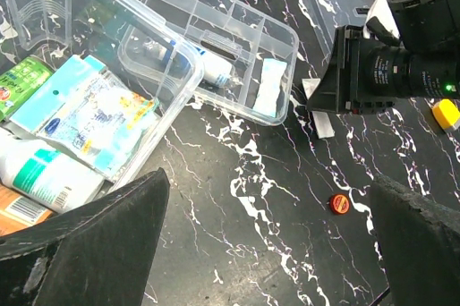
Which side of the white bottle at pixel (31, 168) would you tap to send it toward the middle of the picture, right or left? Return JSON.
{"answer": "left"}
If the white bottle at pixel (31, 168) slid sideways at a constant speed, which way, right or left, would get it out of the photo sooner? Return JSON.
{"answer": "left"}
